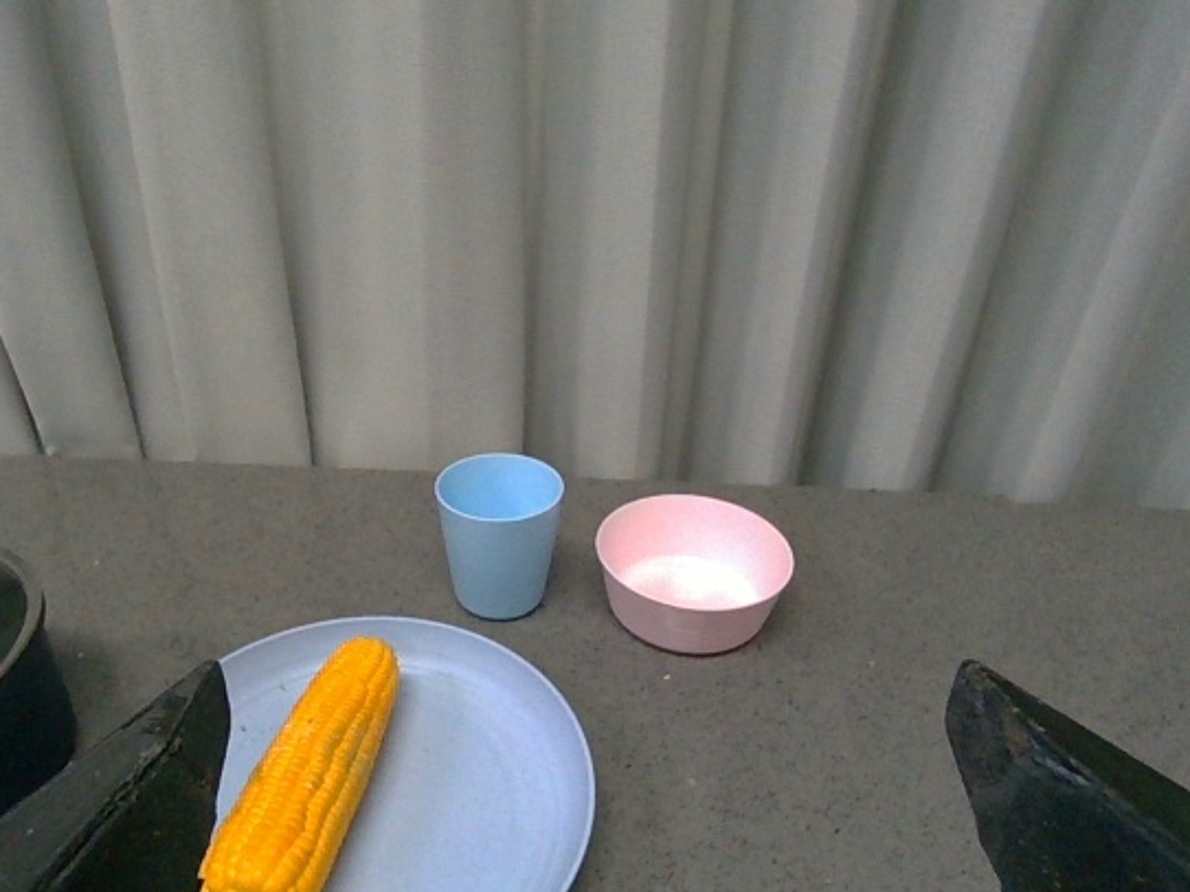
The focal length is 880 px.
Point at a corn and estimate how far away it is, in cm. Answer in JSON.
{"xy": [266, 866], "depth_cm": 34.1}
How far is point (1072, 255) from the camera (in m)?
0.603
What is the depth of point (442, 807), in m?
0.418
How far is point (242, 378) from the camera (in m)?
0.675
